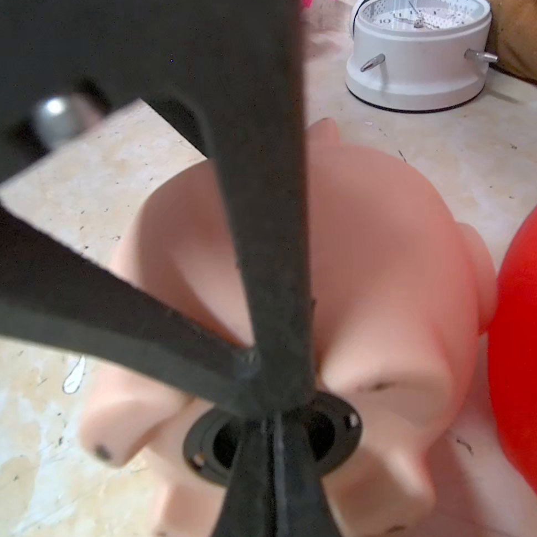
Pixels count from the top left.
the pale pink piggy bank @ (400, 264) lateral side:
right
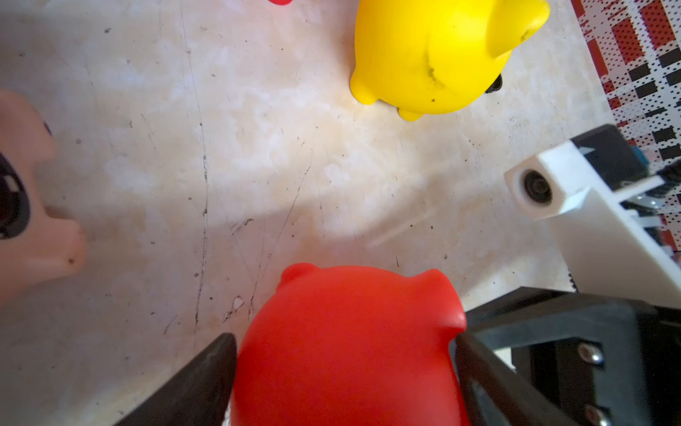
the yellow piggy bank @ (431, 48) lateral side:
right
